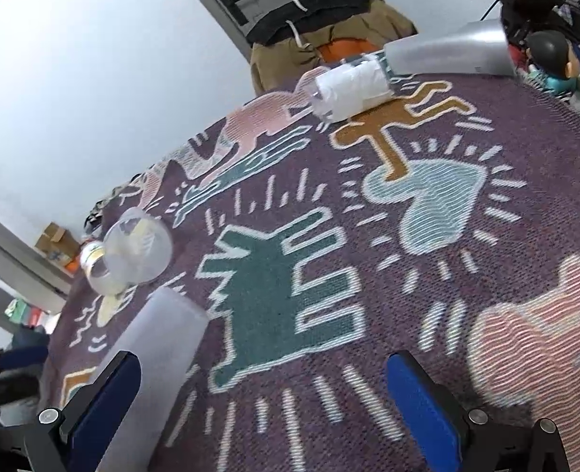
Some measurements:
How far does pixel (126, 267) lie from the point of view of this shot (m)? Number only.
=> 0.307
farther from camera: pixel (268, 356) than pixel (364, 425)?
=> yes
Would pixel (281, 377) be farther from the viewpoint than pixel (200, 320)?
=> no
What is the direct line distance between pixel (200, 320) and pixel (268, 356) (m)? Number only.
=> 0.068
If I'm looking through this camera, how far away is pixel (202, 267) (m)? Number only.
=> 0.299
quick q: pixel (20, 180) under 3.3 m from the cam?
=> yes
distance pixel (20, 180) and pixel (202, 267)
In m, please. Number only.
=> 2.508
